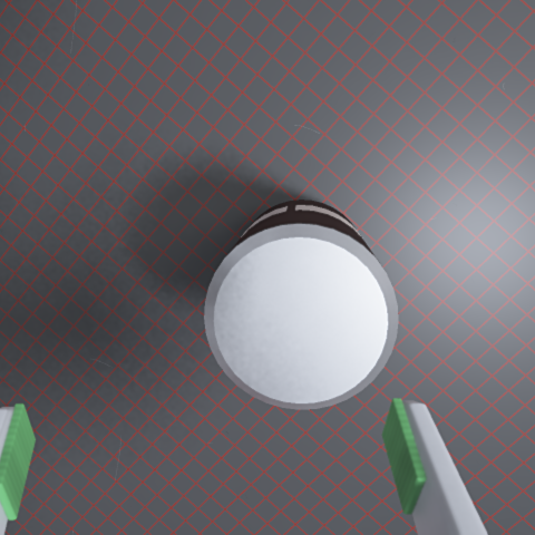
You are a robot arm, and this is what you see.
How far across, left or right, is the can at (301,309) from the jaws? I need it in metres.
right by 0.033
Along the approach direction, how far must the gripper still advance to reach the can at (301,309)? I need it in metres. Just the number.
0.081
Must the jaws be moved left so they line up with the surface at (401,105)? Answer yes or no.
No.
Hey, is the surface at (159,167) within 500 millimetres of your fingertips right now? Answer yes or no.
Yes.
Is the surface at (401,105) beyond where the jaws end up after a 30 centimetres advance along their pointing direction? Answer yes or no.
No.
